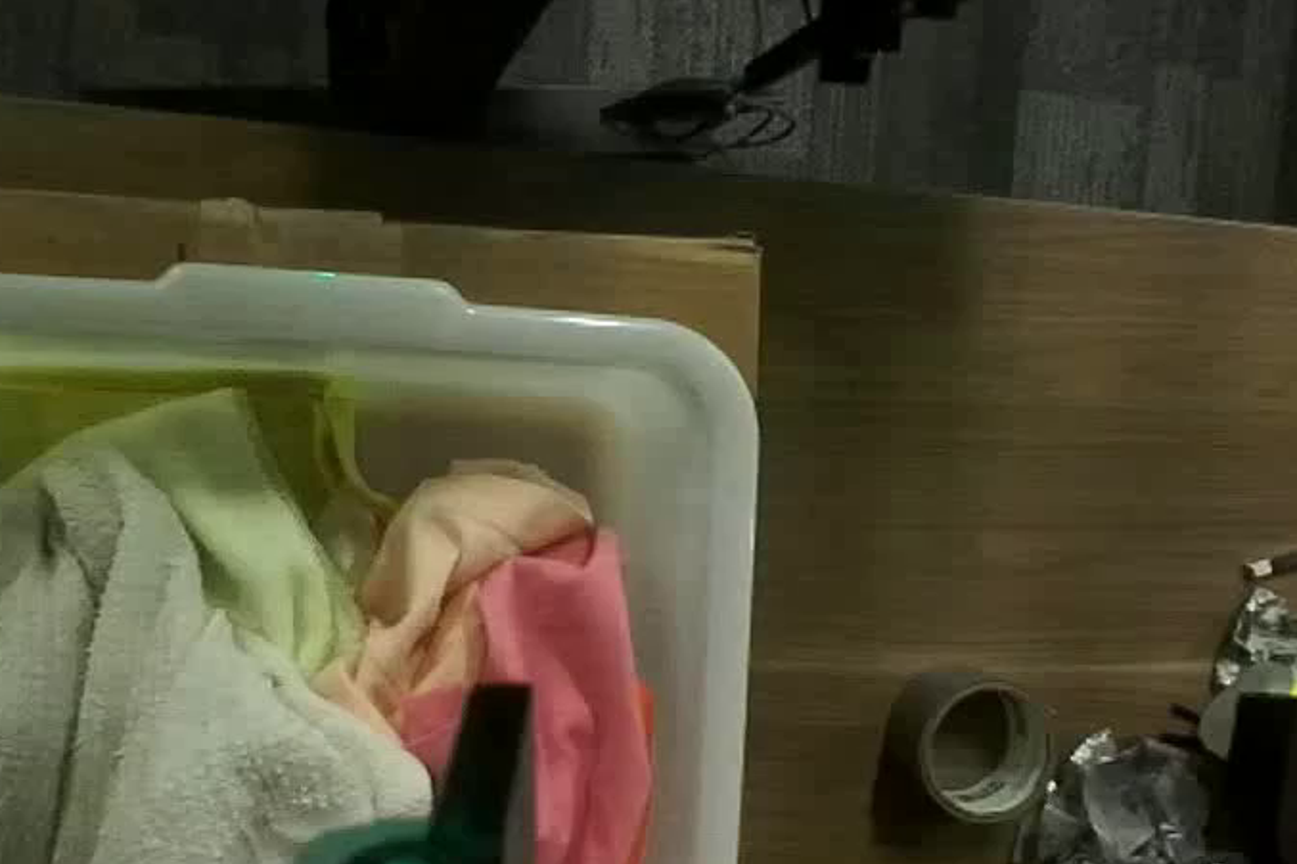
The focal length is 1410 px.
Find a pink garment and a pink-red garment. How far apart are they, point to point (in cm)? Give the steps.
Pink garment: at (487, 512), depth: about 44.3 cm
Pink-red garment: at (546, 598), depth: about 43.4 cm
Difference across the image: about 3.3 cm
Depth difference = 44.3 - 43.4 = 0.9 cm
Distance = sqrt(difference across the image^2 + depth difference^2) = sqrt(3.3^2 + 0.9^2) = 3.4 cm
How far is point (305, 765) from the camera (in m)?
0.378
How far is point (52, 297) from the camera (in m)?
0.371
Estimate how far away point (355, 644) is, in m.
0.438
